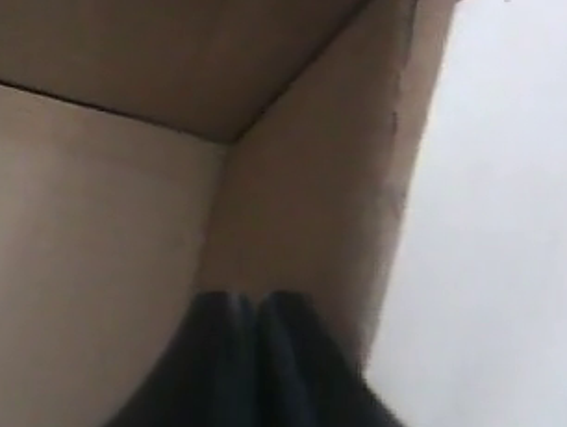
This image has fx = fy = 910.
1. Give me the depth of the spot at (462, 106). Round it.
32 centimeters
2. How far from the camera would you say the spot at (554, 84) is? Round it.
32 centimeters
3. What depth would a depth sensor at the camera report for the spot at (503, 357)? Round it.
32 centimeters
